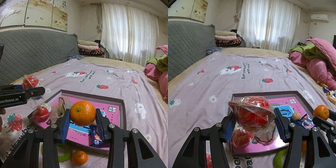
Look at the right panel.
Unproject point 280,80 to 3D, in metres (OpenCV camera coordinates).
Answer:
(0.181, -0.021, 0.483)

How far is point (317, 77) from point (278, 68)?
37.4cm

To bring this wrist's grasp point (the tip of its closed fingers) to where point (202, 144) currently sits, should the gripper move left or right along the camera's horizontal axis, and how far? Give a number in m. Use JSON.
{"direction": "left", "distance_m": 0.058}

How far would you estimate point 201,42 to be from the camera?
86.4 centimetres

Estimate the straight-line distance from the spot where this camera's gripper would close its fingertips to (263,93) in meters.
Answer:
0.20

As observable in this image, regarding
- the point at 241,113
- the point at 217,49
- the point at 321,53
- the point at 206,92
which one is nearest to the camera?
the point at 241,113

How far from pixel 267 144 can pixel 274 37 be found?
2932mm

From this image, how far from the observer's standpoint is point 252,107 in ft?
0.28

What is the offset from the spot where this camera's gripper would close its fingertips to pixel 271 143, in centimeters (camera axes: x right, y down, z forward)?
(4.5, 11.7, 3.9)

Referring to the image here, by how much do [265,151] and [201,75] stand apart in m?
0.52

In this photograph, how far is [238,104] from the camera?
0.294 ft

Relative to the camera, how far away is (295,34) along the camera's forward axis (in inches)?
89.99

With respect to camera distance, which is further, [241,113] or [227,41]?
[227,41]

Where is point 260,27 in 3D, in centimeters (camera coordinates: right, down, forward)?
(25.1, -185.7, 215.2)

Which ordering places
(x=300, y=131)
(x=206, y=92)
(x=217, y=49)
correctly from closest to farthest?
(x=300, y=131), (x=206, y=92), (x=217, y=49)

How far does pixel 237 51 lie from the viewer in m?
1.18

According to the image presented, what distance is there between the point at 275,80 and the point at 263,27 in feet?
8.21

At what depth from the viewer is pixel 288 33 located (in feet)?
7.52

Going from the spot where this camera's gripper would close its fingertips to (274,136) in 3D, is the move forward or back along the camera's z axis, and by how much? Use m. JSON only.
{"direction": "forward", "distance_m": 0.039}

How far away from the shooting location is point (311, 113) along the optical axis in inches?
9.32

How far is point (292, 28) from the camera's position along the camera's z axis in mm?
2156

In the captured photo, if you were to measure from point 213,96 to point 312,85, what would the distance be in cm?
59.2

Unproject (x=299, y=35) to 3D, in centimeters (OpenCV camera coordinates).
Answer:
(179.9, -194.0, 231.5)

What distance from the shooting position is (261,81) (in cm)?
45.0

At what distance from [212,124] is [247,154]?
14.4 centimetres

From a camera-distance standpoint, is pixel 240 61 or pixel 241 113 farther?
pixel 240 61

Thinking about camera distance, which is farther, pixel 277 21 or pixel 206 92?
pixel 277 21
